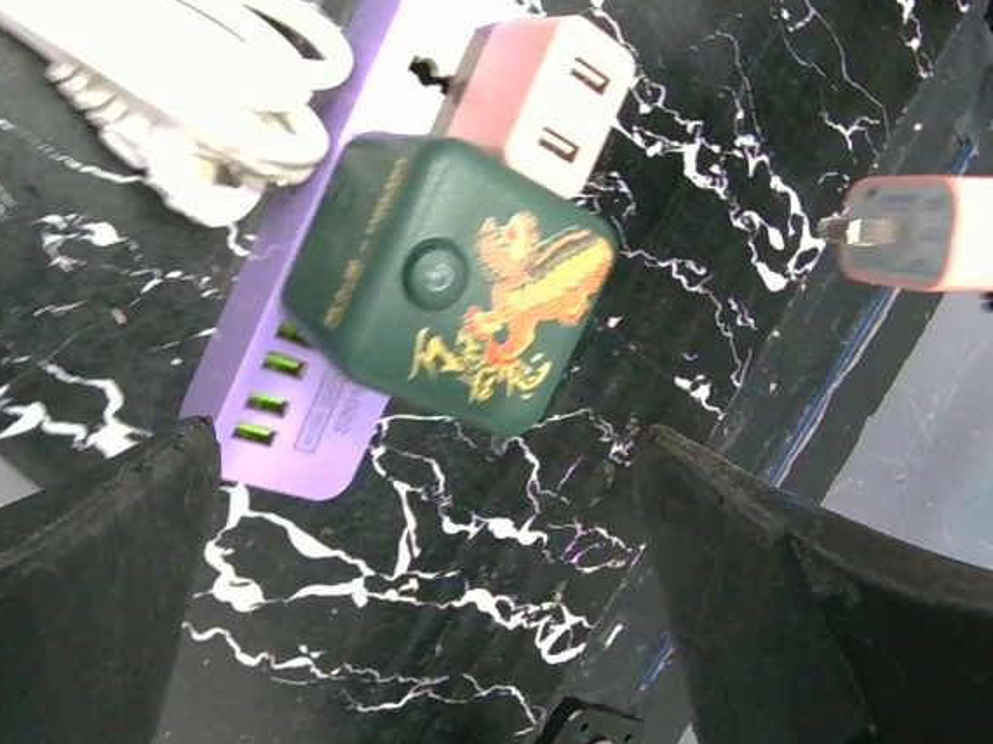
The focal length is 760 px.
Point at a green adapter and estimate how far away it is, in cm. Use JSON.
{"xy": [452, 267], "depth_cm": 15.8}
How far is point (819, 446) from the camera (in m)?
0.420
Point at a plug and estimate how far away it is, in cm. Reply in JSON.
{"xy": [544, 84], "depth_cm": 17.6}
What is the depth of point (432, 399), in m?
0.167
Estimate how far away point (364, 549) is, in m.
0.285
